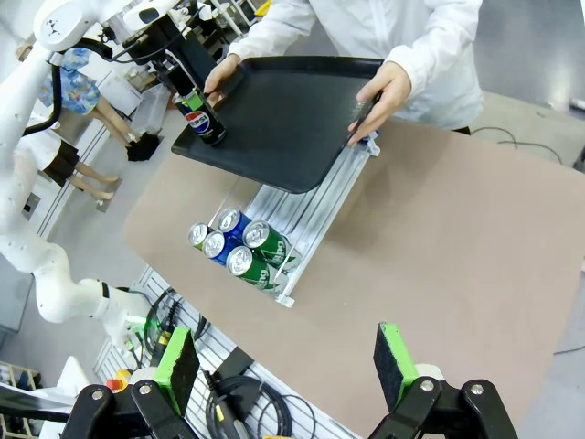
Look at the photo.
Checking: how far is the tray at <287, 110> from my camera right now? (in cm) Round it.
59 cm

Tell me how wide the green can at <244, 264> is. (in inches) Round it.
2 in

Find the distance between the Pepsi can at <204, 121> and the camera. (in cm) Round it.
56 cm

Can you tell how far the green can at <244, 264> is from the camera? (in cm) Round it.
54 cm

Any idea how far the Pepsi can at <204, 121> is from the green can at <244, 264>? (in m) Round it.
0.26 m

